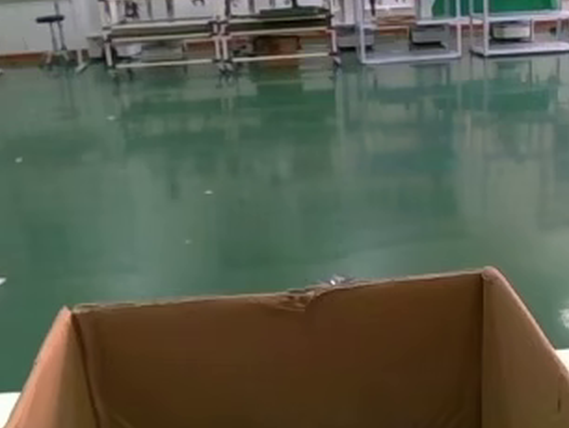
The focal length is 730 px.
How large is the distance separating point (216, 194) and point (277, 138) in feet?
3.007

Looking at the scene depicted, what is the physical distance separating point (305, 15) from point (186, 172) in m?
2.726

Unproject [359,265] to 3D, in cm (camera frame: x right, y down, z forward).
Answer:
(27.8, 18.4, 265.5)

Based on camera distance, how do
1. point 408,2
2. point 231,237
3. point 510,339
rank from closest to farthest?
point 510,339, point 231,237, point 408,2

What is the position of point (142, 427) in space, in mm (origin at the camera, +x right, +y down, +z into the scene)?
(-81, 122, 431)

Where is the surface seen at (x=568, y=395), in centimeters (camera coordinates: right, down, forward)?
(11.9, 7.6, 29.9)

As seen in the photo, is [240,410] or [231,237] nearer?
[240,410]

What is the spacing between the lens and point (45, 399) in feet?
1.165

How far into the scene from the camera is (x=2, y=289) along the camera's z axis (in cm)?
275.2

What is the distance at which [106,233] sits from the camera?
10.318 ft

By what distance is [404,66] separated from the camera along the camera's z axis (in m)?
5.878

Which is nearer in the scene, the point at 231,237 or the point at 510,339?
the point at 510,339

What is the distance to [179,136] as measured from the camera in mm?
4473

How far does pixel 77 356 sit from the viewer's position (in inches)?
16.08

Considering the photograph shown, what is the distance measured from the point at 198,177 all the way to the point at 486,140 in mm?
1551

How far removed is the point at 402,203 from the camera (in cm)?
315.8

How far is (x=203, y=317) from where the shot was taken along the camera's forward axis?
411 mm

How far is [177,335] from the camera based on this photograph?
413mm

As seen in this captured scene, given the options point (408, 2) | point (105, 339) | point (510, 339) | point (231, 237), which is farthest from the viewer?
point (408, 2)

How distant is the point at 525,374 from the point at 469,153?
11.429 feet

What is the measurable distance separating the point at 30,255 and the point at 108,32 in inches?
139.34

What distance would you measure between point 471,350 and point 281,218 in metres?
2.704

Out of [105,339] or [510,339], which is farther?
[105,339]
